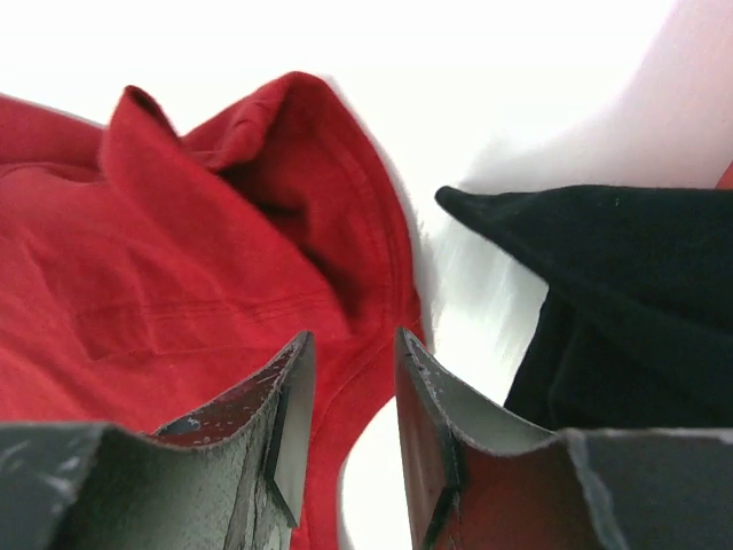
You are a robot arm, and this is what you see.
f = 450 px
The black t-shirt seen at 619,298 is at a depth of 128 millimeters.
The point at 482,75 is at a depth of 165 millimeters.
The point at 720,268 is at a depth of 121 millimeters.
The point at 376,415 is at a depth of 213 millimeters.
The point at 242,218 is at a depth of 162 millimeters.
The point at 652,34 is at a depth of 146 millimeters.
